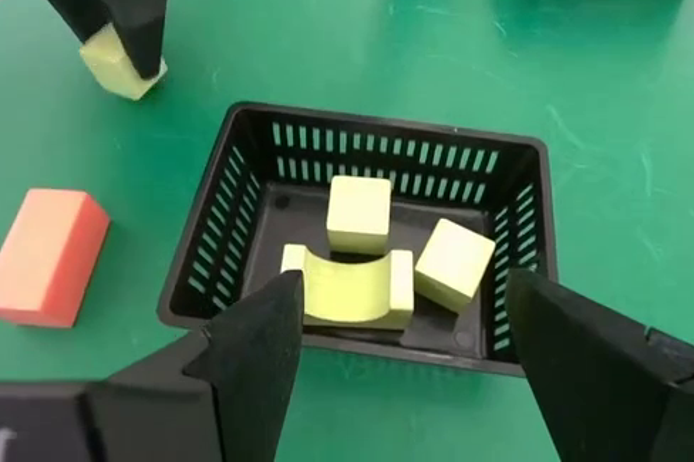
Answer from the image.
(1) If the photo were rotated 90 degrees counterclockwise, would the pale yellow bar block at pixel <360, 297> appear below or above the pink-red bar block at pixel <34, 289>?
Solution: above
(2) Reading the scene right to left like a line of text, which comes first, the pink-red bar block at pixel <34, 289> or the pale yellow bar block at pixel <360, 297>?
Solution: the pale yellow bar block
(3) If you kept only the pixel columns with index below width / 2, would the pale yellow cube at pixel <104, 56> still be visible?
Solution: yes
